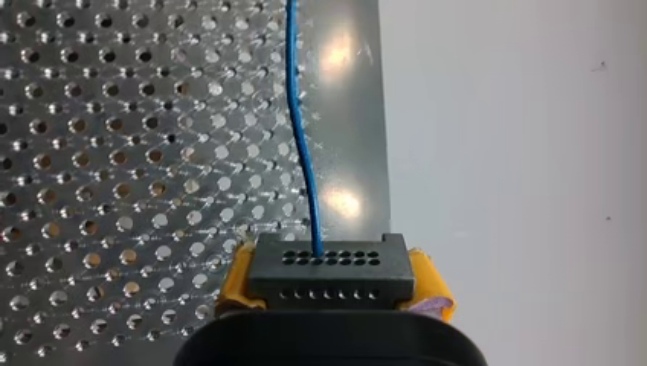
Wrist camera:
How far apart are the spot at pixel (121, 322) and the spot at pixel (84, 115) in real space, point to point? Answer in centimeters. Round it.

12

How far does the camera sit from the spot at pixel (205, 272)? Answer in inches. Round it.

11

